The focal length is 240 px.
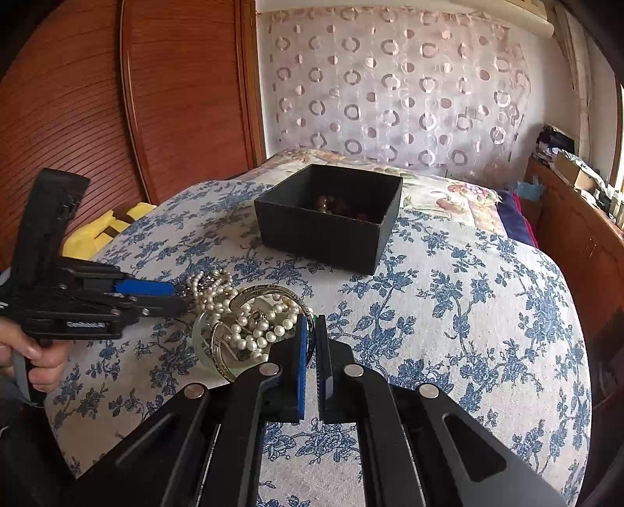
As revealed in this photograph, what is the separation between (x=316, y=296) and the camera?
8.12 inches

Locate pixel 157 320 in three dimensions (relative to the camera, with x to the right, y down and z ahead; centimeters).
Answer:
(-14.5, 5.4, 19.0)

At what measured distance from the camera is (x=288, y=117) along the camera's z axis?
1.970 metres

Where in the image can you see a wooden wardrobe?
[116,117]

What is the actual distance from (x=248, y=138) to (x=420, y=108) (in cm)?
136.2

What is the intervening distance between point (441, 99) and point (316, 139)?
1193 mm

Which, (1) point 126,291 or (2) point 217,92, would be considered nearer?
(1) point 126,291

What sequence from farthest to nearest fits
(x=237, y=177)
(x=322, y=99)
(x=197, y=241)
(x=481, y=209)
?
(x=322, y=99)
(x=237, y=177)
(x=481, y=209)
(x=197, y=241)

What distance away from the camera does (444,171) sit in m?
1.721

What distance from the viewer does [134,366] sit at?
5.92 inches

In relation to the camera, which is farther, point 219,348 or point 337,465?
point 219,348

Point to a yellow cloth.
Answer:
[101,230]

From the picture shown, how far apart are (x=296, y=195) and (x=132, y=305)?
225 millimetres

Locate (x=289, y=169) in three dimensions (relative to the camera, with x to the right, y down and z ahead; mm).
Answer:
(-114, -494, 1197)

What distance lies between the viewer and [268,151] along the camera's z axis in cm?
226.9

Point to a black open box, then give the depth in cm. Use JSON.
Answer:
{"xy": [331, 234], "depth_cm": 20.9}

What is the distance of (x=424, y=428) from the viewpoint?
0.054 m

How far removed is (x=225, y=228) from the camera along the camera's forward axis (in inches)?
11.87

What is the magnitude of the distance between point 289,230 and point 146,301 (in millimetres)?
145

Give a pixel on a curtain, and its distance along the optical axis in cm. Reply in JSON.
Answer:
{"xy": [390, 90], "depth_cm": 148.6}

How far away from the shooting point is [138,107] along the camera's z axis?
0.578 m
